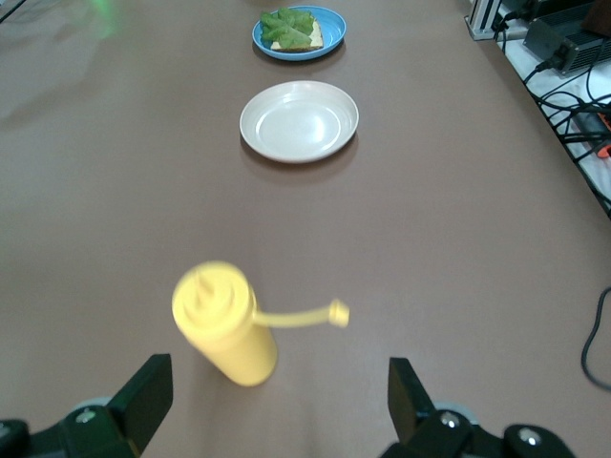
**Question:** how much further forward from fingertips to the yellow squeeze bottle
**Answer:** Roughly 11.5 centimeters.

